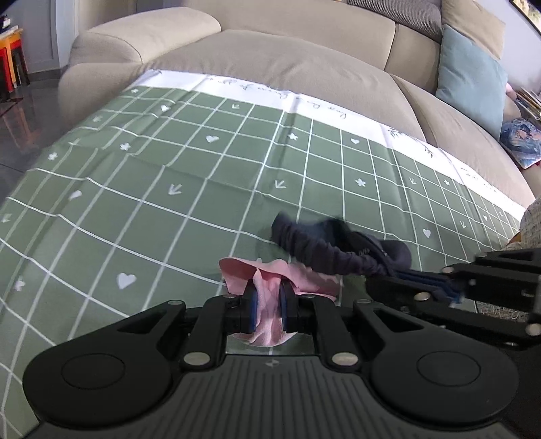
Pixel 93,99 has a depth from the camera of 463 millimeters.
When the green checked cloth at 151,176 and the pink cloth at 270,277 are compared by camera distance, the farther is the green checked cloth.
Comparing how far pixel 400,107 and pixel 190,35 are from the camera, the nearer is pixel 400,107.
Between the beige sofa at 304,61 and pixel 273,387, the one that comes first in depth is pixel 273,387.
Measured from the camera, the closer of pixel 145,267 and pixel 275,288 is pixel 275,288.
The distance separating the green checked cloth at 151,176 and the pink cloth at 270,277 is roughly 165 millimeters.
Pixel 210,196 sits 227 millimeters from the camera.
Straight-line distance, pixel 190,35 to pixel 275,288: 866 millimeters.
